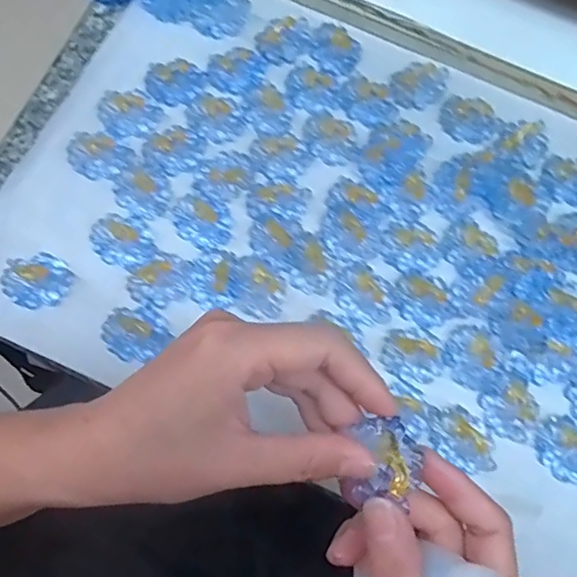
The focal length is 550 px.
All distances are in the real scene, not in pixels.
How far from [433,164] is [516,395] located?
147 millimetres

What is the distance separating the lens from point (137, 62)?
1.186 ft

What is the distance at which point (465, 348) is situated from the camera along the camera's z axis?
32.0cm

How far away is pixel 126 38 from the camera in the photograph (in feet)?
1.19

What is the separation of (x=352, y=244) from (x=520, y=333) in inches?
4.28

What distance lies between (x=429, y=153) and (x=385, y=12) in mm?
97

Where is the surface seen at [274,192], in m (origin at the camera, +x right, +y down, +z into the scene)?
(-0.008, -0.058, 0.333)

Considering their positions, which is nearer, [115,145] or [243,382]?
[243,382]

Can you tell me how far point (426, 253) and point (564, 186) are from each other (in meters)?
0.10

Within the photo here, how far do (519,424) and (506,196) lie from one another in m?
0.13

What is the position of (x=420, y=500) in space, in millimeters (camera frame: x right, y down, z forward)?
(54, 86, 226)

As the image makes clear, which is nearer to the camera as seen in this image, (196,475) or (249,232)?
(196,475)

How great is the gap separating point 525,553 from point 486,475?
0.04 meters

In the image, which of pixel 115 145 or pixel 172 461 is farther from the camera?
pixel 115 145

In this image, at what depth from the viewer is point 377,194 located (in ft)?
1.12

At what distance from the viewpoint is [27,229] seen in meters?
0.33

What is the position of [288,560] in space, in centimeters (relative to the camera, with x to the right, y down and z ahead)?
(0.0, 17.4, 35.5)

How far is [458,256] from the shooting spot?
0.34 m

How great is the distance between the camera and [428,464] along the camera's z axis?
0.702 ft

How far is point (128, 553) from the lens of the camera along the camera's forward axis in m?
0.35

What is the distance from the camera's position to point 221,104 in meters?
0.35
